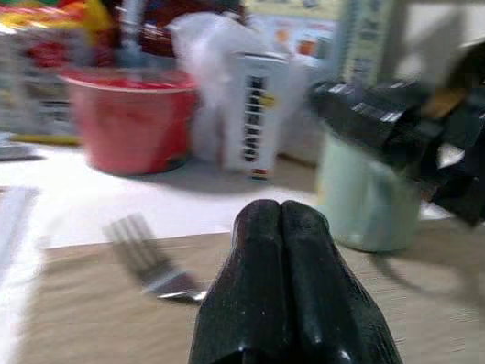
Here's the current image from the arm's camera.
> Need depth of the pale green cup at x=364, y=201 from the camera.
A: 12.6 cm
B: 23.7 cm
B
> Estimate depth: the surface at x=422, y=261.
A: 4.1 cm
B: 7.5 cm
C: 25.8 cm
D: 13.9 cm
C
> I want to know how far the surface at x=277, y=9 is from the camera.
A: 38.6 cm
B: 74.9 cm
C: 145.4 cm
A
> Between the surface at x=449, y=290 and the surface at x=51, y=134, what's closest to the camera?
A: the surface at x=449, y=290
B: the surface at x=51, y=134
A
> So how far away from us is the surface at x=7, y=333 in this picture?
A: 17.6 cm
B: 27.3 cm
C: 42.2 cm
A
